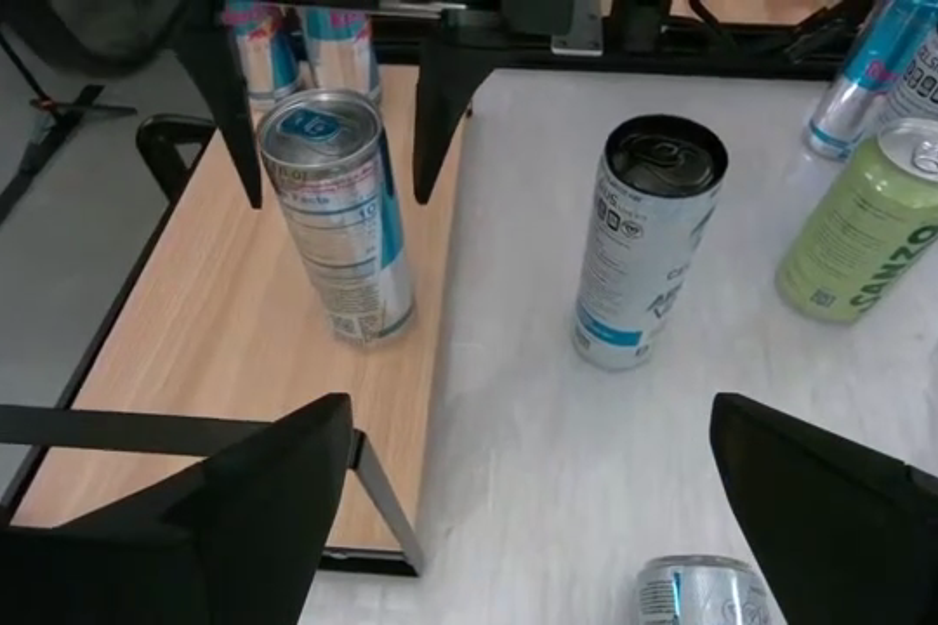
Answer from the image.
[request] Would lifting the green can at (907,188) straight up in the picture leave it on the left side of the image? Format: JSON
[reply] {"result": "no"}
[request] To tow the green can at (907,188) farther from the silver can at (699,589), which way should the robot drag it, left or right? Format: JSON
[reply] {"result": "right"}
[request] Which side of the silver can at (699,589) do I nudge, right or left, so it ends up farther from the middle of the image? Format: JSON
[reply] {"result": "left"}
